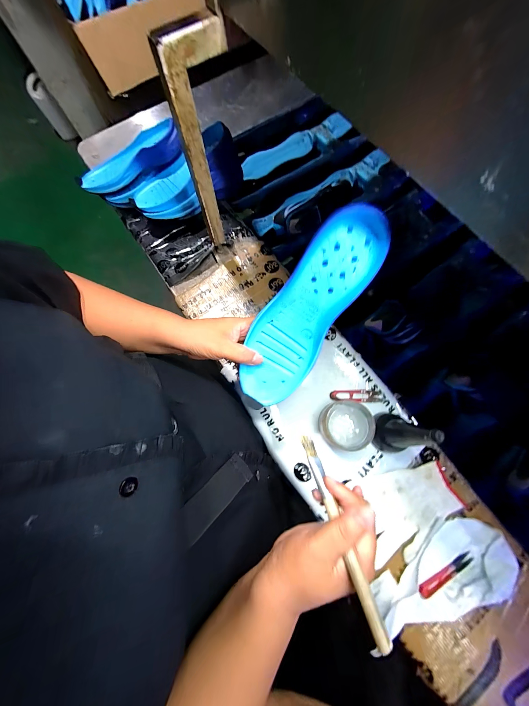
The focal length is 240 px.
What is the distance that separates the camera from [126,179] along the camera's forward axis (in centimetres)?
54.0

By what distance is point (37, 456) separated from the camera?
138mm

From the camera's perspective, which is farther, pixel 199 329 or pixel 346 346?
pixel 346 346

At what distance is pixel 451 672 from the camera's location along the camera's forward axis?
36.6cm

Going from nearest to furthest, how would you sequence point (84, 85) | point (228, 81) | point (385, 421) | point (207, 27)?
point (207, 27) < point (385, 421) < point (228, 81) < point (84, 85)

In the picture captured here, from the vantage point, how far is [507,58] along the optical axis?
118mm

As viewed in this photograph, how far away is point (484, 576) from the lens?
0.38m

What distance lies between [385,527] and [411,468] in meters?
0.11

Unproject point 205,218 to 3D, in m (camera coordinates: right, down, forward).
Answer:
(-0.109, -0.250, 0.440)

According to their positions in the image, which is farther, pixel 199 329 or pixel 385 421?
pixel 385 421

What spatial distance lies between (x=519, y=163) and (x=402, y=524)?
0.49 m

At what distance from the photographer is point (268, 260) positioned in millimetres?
552

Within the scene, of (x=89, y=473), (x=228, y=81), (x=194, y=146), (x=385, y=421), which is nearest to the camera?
(x=89, y=473)

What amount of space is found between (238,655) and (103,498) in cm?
18.5

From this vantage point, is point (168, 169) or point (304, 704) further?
point (168, 169)

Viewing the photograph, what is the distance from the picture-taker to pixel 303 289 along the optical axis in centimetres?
28.3

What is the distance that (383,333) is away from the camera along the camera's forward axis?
1.665ft

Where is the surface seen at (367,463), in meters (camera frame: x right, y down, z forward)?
(0.189, 0.202, 0.434)

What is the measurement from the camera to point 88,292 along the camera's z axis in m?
0.31

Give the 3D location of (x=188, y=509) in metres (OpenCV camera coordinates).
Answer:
(-0.074, 0.152, 0.230)

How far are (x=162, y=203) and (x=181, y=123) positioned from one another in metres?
0.26

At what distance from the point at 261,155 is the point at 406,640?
1116 mm

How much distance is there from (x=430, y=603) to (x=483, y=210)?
1.815 ft
